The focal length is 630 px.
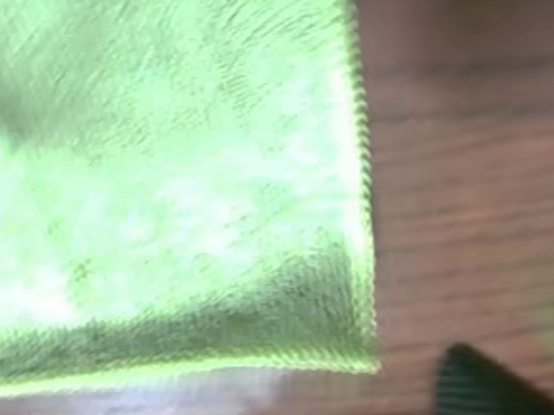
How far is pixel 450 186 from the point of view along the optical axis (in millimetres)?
138

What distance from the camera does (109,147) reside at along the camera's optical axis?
0.123 metres

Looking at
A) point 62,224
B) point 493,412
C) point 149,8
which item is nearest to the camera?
point 493,412

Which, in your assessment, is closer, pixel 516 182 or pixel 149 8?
pixel 149 8

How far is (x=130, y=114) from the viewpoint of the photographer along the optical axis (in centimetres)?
11.9

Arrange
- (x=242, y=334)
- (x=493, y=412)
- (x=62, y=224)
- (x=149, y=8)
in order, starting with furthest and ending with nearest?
(x=242, y=334) > (x=62, y=224) > (x=149, y=8) > (x=493, y=412)

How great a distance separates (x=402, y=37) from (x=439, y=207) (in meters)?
0.040

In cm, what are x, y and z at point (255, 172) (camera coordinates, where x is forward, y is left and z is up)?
(12.9, 0.5, 0.7)

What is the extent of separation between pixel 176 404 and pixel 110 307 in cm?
4.0

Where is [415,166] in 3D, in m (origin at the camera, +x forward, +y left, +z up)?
(0.134, -0.028, 0.009)

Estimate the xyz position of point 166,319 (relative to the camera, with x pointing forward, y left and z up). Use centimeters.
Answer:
(14.8, 2.6, -2.6)

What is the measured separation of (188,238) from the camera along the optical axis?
0.448ft

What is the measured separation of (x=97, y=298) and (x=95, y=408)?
0.140ft

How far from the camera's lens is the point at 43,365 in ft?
0.503

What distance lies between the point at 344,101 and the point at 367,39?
0.012 meters

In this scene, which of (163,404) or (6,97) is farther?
(163,404)

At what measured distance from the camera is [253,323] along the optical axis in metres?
0.151

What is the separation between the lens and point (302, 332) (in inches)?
6.09

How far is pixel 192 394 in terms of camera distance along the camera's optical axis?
0.169 m

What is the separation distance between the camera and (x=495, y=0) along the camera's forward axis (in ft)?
0.381

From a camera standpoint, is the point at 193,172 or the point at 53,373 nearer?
the point at 193,172

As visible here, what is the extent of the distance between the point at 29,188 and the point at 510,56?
9.8 centimetres

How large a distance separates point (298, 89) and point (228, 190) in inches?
1.02
